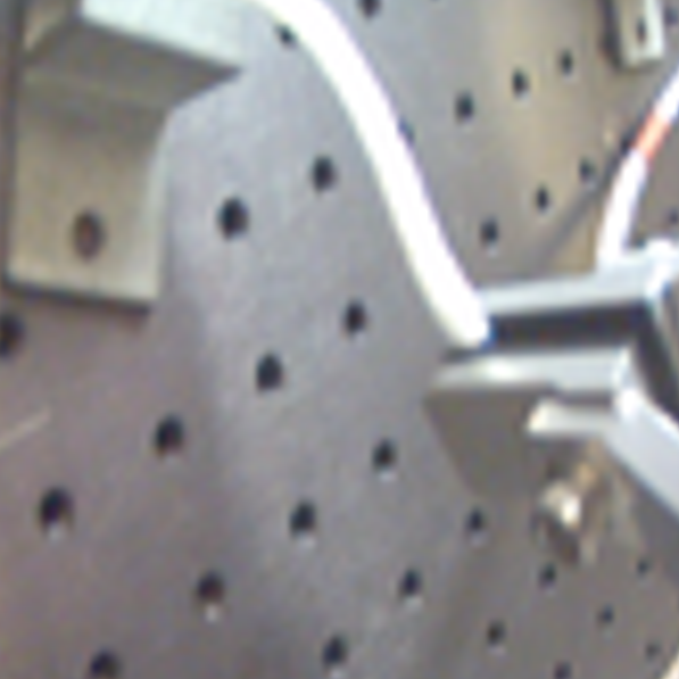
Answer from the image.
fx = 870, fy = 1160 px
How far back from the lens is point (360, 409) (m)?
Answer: 0.19 m or so.
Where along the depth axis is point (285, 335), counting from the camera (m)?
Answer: It's about 0.18 m away.
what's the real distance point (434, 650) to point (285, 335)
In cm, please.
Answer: Roughly 7 cm.
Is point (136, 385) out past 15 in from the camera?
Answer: nope
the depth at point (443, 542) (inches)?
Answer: Point (443, 542) sits about 8 in away.
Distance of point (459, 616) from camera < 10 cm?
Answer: nope
